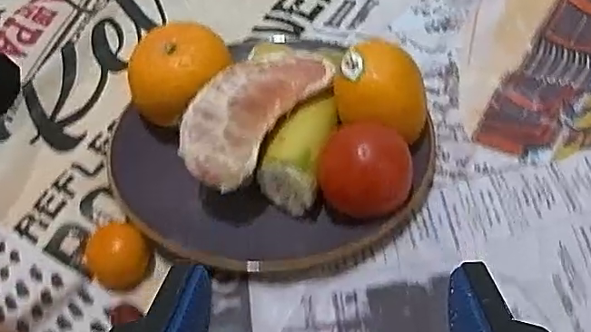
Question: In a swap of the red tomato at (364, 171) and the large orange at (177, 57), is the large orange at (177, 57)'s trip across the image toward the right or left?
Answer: Right

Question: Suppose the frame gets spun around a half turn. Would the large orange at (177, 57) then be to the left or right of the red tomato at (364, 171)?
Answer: Right

